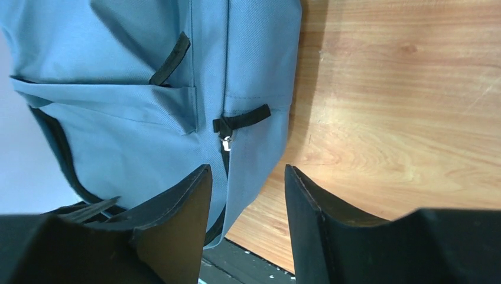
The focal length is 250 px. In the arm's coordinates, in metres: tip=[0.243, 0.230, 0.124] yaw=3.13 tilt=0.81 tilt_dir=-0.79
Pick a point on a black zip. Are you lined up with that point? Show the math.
Black zip: pixel (225, 124)
Spot straight below the gripper: (315, 126)
Gap right in the picture ≈ -0.039 m
Gap up in the picture ≈ 0.014 m
Picture right, in the arm's axes = (cos(yaw), sin(yaw)) = (cos(3.13), sin(3.13)) = (-1.000, 0.012)
Picture up, in the arm's axes = (-sin(yaw), cos(yaw)) = (-0.012, -1.000)
Move = gap right × picture right + gap up × picture up = -0.039 × (-1.000, 0.012) + 0.014 × (-0.012, -1.000) = (0.039, -0.014) m
Target = tip + move = (0.243, 0.230) + (0.039, -0.014) = (0.282, 0.216) m
Distance to move = √(0.039² + (-0.014)²) = 0.041 m
Lined up (within 0.02 m)? 0.041 ≥ 0.02, so no
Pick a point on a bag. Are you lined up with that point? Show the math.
Bag: pixel (153, 79)
Spot straight below the gripper: (315, 126)
Gap right in the picture ≈ -0.086 m
Gap up in the picture ≈ 0.047 m
Picture right, in the arm's axes = (cos(yaw), sin(yaw)) = (cos(3.13), sin(3.13)) = (-1.000, 0.012)
Picture up, in the arm's axes = (-sin(yaw), cos(yaw)) = (-0.012, -1.000)
Move = gap right × picture right + gap up × picture up = -0.086 × (-1.000, 0.012) + 0.047 × (-0.012, -1.000) = (0.085, -0.048) m
Target = tip + move = (0.243, 0.230) + (0.085, -0.048) = (0.328, 0.182) m
Distance to move = √(0.085² + (-0.048)²) = 0.098 m
Lined up (within 0.02 m)? 0.098 ≥ 0.02, so no
